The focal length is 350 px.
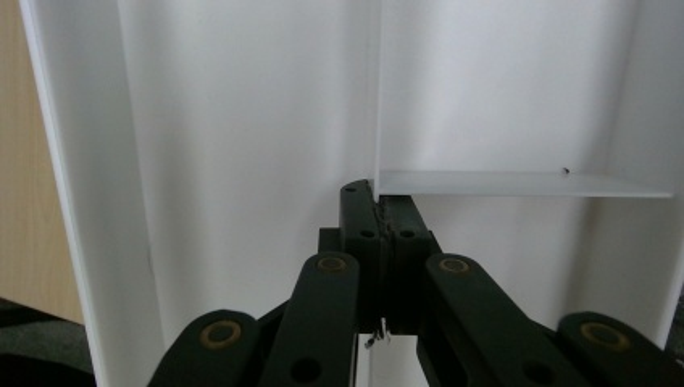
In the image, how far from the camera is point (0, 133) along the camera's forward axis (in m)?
0.30

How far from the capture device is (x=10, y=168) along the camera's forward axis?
30.8 cm

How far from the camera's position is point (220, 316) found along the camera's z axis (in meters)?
0.06

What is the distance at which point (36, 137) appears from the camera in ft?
0.97

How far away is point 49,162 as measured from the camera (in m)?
0.30

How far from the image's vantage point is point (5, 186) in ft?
1.03

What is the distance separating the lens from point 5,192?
31.5 centimetres

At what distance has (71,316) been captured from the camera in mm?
349

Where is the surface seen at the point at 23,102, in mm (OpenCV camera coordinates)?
(-264, -76, 288)

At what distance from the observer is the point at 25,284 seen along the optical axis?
344mm
